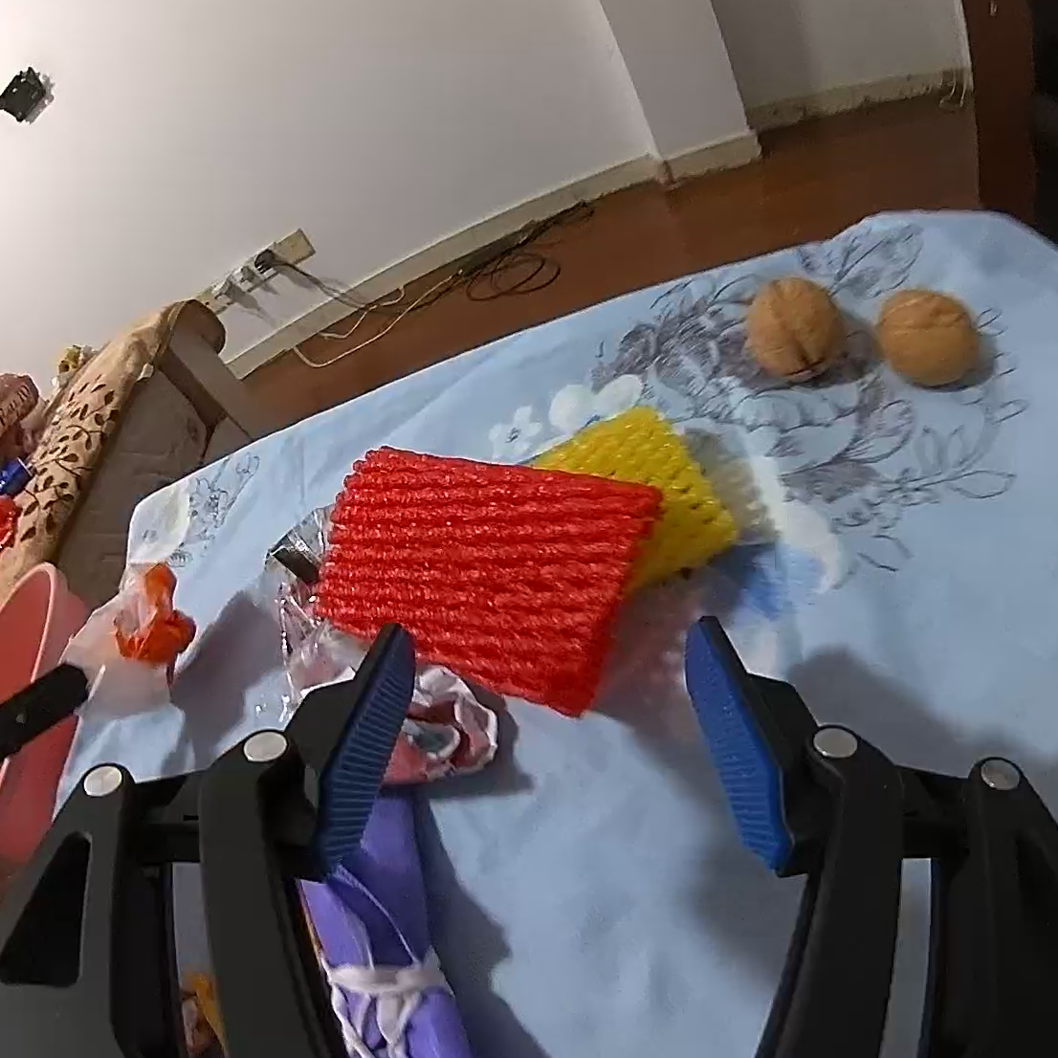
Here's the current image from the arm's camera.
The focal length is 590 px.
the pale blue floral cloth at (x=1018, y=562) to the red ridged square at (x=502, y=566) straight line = 14.7 centimetres
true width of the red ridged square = 5.7 centimetres
